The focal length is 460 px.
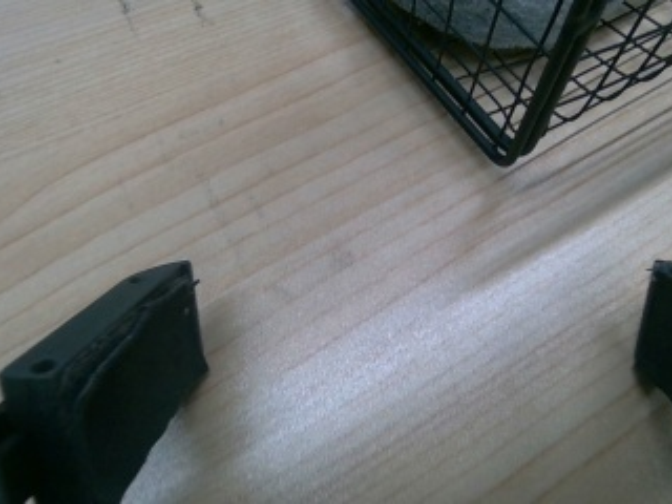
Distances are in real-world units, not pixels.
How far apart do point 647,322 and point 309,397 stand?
68 millimetres

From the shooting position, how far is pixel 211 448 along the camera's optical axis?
0.094 m

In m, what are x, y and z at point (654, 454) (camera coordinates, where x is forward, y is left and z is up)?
(0.087, -0.065, -0.041)

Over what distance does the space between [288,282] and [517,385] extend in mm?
56

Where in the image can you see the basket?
(494, 22)

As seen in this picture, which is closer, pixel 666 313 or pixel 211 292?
pixel 666 313

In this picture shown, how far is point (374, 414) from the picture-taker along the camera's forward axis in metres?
0.094

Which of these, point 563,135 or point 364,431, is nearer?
point 364,431

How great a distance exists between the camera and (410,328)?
0.102 m

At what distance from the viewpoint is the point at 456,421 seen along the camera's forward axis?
0.093 m

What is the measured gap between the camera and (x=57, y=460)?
0.186ft

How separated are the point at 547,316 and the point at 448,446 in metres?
0.037

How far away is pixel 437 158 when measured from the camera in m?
0.121

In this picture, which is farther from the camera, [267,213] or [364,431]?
[267,213]

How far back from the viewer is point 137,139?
13.0 cm

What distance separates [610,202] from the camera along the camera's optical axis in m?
0.112

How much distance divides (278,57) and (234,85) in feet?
0.054

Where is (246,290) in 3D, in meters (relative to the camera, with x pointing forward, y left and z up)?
(0.108, 0.021, -0.009)
